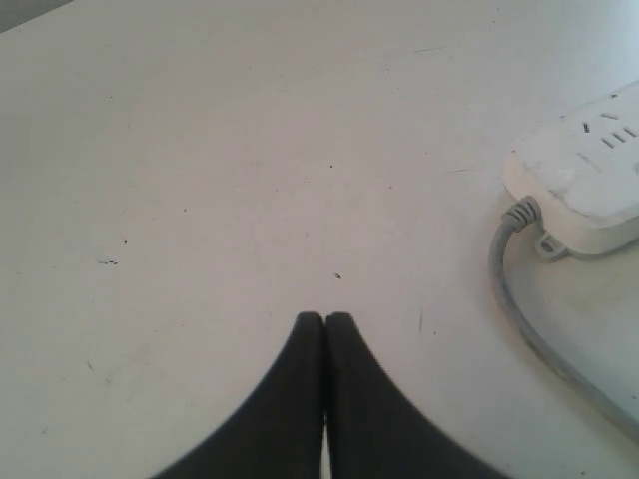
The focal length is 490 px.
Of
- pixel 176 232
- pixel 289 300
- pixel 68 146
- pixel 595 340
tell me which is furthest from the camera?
pixel 68 146

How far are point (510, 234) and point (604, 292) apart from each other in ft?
0.146

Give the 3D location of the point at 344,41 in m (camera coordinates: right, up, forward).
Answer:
(0.022, 0.141, 0.395)

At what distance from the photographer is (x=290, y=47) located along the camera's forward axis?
0.410 m

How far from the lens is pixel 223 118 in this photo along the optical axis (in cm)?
36.6

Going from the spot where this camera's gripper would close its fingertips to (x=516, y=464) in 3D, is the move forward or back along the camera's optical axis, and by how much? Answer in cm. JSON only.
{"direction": "forward", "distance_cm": 5.7}

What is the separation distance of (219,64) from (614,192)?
0.320m

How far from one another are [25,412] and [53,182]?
17.9 cm

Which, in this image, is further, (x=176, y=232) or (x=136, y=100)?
(x=136, y=100)

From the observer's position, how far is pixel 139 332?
10.12 inches

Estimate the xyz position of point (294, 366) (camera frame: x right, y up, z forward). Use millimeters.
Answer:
(-4, -27, 90)

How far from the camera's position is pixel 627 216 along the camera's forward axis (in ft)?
0.669

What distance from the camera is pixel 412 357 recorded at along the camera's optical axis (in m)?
0.211

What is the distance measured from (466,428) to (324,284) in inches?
3.60

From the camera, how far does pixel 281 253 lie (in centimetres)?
26.7

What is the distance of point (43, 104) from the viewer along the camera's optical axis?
45.0 cm

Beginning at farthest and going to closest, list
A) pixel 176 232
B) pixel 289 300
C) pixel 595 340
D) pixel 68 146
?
pixel 68 146
pixel 176 232
pixel 289 300
pixel 595 340

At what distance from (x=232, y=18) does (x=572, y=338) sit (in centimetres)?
40.5

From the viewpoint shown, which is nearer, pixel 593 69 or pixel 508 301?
pixel 508 301

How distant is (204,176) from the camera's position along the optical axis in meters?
0.327

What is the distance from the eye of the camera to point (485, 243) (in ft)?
0.783

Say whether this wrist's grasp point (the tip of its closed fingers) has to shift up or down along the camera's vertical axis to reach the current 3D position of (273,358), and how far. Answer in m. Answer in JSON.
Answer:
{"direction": "down", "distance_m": 0.034}

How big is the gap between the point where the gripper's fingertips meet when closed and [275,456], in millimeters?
57

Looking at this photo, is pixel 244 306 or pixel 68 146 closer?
pixel 244 306

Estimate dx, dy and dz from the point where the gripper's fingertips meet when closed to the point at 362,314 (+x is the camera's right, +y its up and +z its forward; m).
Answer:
(0.019, -0.014, 0.111)

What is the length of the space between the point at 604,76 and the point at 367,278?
193mm

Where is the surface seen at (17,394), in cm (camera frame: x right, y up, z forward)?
(-15.3, -9.0, 25.2)
